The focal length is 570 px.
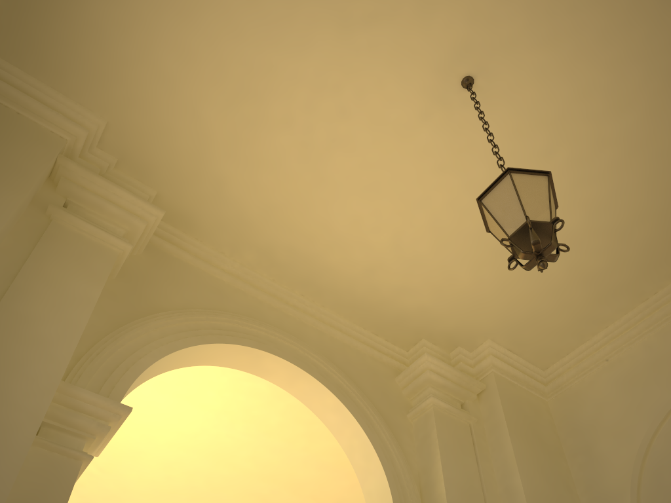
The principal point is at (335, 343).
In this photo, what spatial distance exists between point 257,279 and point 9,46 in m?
2.94

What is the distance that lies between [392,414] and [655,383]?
2.85 m

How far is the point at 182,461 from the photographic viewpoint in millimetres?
9010

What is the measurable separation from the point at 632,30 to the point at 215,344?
170 inches

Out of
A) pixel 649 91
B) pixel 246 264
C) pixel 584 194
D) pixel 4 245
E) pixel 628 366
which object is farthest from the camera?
pixel 628 366

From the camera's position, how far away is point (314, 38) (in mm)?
4581

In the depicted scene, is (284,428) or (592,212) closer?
(592,212)

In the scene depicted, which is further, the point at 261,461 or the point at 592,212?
the point at 261,461

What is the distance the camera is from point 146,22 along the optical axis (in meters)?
4.50

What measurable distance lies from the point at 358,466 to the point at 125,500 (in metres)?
5.71

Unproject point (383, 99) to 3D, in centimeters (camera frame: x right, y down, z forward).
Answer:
(41, -209, 491)

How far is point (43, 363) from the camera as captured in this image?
3.85 meters

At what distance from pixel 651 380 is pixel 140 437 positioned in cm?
683

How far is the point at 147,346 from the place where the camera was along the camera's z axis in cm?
482

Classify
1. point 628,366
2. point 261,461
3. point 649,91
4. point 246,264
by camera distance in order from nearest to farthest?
point 649,91 < point 246,264 < point 628,366 < point 261,461

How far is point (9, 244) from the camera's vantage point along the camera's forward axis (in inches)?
169

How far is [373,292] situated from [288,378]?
1402 millimetres

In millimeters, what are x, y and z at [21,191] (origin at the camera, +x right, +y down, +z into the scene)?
(-2329, -1123, 4253)

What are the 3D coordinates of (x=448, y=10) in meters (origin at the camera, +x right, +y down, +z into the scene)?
(0.87, -2.57, 4.43)

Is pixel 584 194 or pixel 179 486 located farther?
pixel 179 486

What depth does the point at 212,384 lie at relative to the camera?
7.70 m

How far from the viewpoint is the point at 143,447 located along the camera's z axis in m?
8.74

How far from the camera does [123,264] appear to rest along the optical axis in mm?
5303
